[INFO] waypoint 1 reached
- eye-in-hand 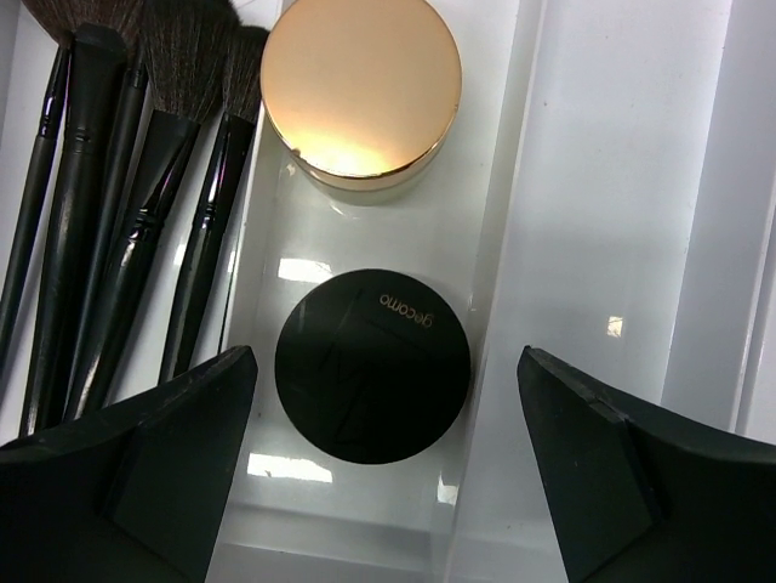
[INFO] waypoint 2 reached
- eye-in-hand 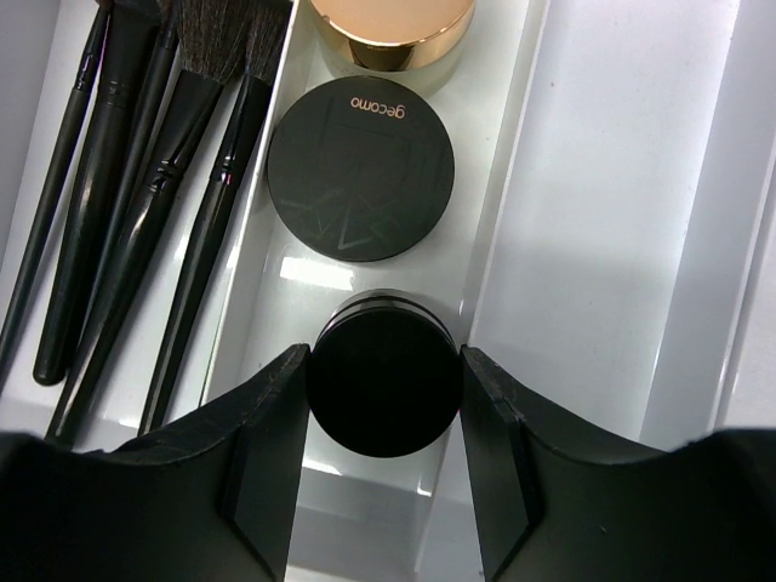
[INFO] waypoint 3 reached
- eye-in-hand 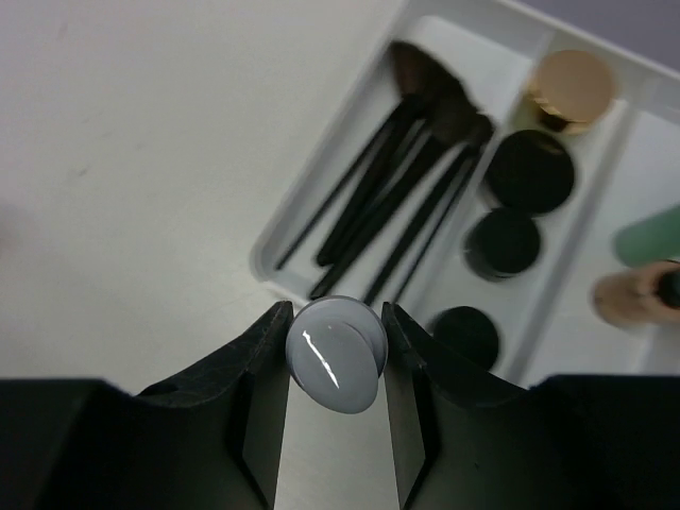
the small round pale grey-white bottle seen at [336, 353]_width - 28 millimeters
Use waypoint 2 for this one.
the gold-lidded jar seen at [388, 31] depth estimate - 140 millimeters
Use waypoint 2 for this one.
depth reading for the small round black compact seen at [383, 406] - 137 millimeters
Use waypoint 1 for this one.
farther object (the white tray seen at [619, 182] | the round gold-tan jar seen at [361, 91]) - the white tray
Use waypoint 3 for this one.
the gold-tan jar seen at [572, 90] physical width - 54 millimeters
